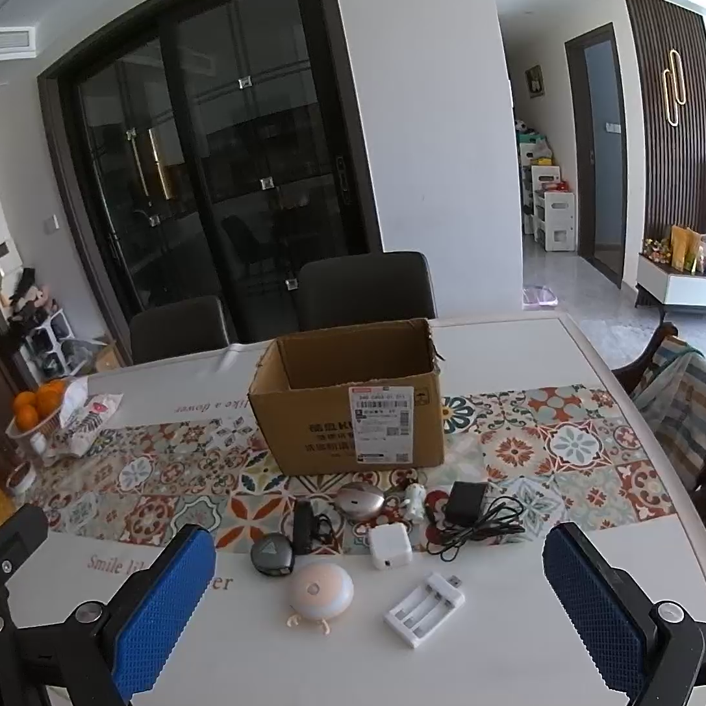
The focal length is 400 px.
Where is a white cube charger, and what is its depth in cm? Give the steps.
Pixel: (390, 546)
Opposite edges: (369, 549), (410, 541)
Size in pixels = √((410 − 369)² + (549 − 541)²) = 42 px
Actual size ≈ 4.6 cm
Depth = focal length × actual size / size in pixels = 400 × 4.6 / 42 = 43.8 cm
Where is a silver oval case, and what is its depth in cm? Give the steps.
Pixel: (360, 501)
Opposite edges: (345, 485), (375, 516)
Size in pixels = √((375 − 345)² + (516 − 485)²) = 43 px
Actual size ≈ 5.5 cm
Depth = focal length × actual size / size in pixels = 400 × 5.5 / 43 = 51.2 cm
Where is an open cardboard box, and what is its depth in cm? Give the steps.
Pixel: (351, 395)
Opposite edges: (251, 407), (440, 391)
Size in pixels = √((440 − 251)² + (407 − 391)²) = 190 px
Actual size ≈ 23.3 cm
Depth = focal length × actual size / size in pixels = 400 × 23.3 / 190 = 49.1 cm
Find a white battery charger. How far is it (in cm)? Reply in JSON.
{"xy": [425, 610], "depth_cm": 38.4}
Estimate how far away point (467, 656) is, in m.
0.337
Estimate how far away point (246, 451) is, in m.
0.638
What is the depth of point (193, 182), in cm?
150.5
